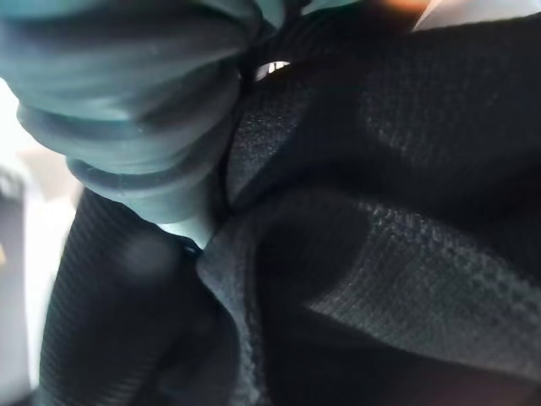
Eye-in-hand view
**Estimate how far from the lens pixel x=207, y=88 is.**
approx. 2.4 inches

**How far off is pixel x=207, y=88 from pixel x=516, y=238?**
approx. 3.2 inches

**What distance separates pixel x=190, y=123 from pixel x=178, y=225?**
approx. 1.1 inches

